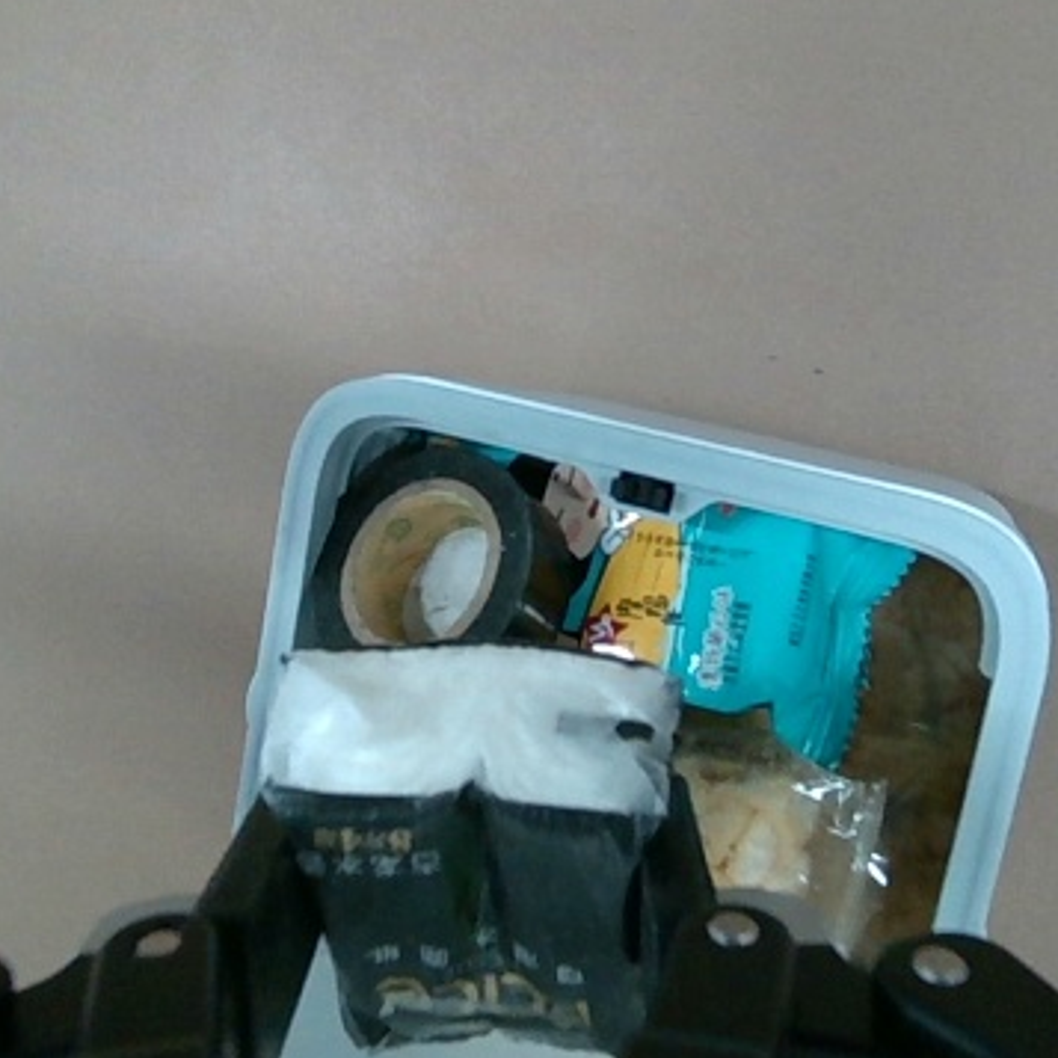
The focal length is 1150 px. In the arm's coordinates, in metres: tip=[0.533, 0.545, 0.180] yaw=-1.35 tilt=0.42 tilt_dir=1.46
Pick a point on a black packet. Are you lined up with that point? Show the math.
Black packet: pixel (478, 887)
Going straight down, the gripper lands at: (471, 834)
Gap right in the picture ≈ 0.012 m
Gap up in the picture ≈ 0.002 m
Picture right, in the arm's axes = (cos(yaw), sin(yaw)) = (cos(-1.35), sin(-1.35)) = (0.219, -0.976)
Picture up, in the arm's axes = (-sin(yaw), cos(yaw)) = (0.976, 0.219)
Move = gap right · picture right + gap up · picture up = 0.012 · (0.219, -0.976) + 0.002 · (0.976, 0.219) = (0.005, -0.011) m
Target = tip + move = (0.533, 0.545) + (0.005, -0.011) = (0.538, 0.534) m
Length of the move = √(0.005² + (-0.011)²) = 0.012 m
Lined up (within 0.02 m)? 0.012 < 0.02, so yes
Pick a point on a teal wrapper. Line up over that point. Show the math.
Teal wrapper: pixel (766, 609)
Going straight down, the gripper lands at: (471, 834)
Gap right in the picture ≈ 0.028 m
Gap up in the picture ≈ 0.023 m
Picture right, in the arm's axes = (cos(yaw), sin(yaw)) = (cos(-1.35), sin(-1.35)) = (0.219, -0.976)
Picture up, in the arm's axes = (-sin(yaw), cos(yaw)) = (0.976, 0.219)
Move = gap right · picture right + gap up · picture up = 0.028 · (0.219, -0.976) + 0.023 · (0.976, 0.219) = (0.029, -0.022) m
Target = tip + move = (0.533, 0.545) + (0.029, -0.022) = (0.562, 0.523) m
Length of the move = √(0.029² + (-0.022)²) = 0.036 m
Lined up before moving (within 0.02 m)? 0.036 ≥ 0.02, so no
